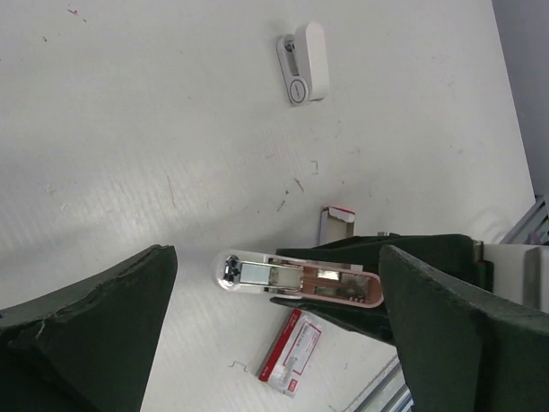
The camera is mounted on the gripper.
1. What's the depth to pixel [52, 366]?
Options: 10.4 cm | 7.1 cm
7.1 cm
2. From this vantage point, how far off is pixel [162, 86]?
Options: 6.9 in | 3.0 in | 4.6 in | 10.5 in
10.5 in
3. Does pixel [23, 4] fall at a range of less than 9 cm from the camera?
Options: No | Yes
No
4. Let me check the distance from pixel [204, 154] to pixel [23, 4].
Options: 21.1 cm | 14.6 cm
14.6 cm
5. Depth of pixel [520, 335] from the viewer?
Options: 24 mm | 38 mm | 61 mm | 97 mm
61 mm
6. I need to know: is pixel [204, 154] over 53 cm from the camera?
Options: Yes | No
No
